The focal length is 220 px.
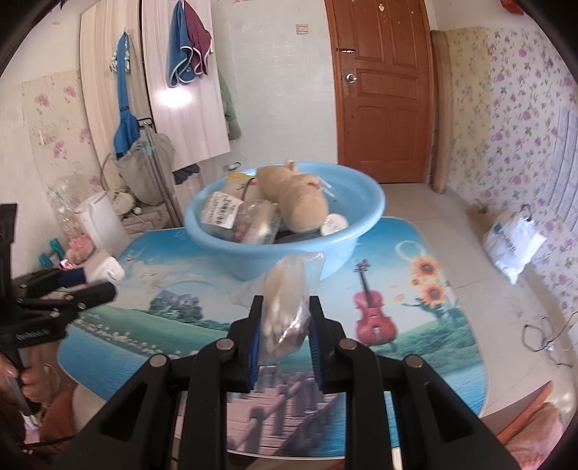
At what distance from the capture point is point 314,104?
4.392 ft

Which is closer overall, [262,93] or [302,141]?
[262,93]

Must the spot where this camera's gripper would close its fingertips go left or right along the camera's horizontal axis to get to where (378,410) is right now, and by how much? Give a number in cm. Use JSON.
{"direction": "right", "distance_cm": 2.5}

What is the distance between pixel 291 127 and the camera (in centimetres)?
144.4

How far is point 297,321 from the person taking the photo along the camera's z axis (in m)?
0.109

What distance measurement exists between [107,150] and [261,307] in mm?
1202

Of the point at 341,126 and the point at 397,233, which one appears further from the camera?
the point at 341,126

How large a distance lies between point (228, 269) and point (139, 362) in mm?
179

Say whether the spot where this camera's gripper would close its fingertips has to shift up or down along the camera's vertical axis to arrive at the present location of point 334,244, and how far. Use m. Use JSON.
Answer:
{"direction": "up", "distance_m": 0.037}

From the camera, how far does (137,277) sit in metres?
0.311

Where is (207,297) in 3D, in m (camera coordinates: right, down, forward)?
(-0.102, 0.068, 0.268)

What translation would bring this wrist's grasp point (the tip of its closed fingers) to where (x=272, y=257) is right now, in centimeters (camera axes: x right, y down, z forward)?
(-1.2, -2.5, 5.2)

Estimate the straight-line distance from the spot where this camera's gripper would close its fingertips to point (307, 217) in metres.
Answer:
0.093

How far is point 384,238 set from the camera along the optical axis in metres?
0.328

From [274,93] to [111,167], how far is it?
1.133 m

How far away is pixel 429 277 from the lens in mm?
251

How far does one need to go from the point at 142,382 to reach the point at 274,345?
6.9cm

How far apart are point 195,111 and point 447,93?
178.7 centimetres

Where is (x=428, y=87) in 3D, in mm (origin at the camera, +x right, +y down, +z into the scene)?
(1156, -1269, 1172)

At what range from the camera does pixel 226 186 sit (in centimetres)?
28.2

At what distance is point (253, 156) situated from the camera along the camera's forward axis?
156.3cm

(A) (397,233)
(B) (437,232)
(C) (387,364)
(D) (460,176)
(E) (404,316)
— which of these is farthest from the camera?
(D) (460,176)

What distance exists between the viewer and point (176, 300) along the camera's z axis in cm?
26.5

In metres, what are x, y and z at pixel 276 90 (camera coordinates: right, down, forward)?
(-0.068, -1.059, 1.266)

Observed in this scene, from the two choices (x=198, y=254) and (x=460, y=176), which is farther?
(x=460, y=176)

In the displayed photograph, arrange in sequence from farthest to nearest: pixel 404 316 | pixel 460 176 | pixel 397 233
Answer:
pixel 460 176 → pixel 397 233 → pixel 404 316

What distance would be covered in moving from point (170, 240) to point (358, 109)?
156.9 centimetres
